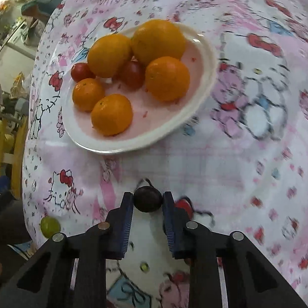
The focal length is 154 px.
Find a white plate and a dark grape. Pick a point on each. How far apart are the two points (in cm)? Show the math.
White plate: at (158, 119), depth ≈ 14.5 cm
Dark grape: at (147, 199), depth ≈ 11.9 cm
Difference across the image ≈ 7.1 cm
Depth difference = 14.5 - 11.9 = 2.6 cm
Straight-line distance = √(difference across the image² + depth difference²) = √(7.1² + 2.6²) = 7.6 cm
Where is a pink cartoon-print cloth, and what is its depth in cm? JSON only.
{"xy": [240, 166], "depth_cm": 10.8}
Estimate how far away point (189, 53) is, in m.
0.141
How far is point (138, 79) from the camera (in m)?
0.154
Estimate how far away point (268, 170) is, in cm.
9.6
